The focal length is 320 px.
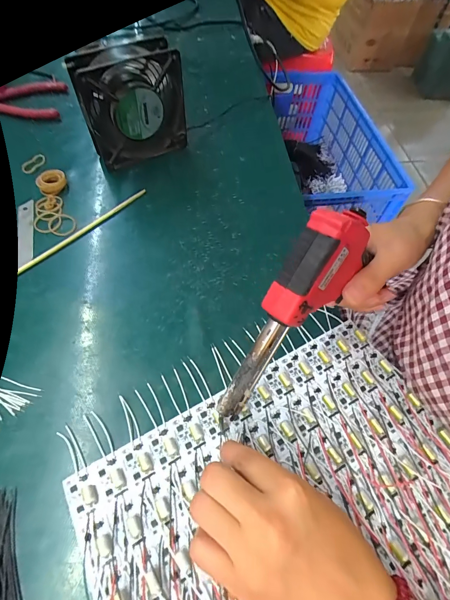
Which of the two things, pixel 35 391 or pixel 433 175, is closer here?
pixel 35 391

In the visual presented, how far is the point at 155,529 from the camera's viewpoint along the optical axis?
0.775 feet

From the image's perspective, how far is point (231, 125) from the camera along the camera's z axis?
0.48m

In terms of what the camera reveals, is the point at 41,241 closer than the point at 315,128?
Yes

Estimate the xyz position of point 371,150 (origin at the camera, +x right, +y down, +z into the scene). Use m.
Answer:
(0.465, -0.475, 1.021)

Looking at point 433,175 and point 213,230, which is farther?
point 433,175

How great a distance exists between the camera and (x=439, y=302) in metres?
0.23

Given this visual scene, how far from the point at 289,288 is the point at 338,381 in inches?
4.95

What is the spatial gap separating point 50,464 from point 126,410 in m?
0.07

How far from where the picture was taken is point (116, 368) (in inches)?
11.65

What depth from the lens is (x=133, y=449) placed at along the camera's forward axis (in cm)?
26.3

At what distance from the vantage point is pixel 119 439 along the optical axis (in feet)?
0.88

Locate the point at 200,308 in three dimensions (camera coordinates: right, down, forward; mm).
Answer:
(-26, 9, 332)

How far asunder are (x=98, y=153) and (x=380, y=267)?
378 mm

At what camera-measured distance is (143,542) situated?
23.2 cm

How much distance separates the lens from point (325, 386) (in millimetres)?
293

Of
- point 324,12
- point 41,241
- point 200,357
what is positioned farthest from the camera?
point 324,12

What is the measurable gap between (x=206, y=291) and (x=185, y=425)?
136mm

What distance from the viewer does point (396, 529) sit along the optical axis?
0.24 metres

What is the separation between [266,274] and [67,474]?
0.26m

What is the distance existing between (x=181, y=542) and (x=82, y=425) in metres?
0.12

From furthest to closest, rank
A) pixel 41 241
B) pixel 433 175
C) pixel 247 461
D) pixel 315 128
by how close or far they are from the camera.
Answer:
pixel 433 175 > pixel 315 128 > pixel 41 241 > pixel 247 461

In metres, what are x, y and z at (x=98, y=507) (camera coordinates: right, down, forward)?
(-0.096, 0.156, 0.243)
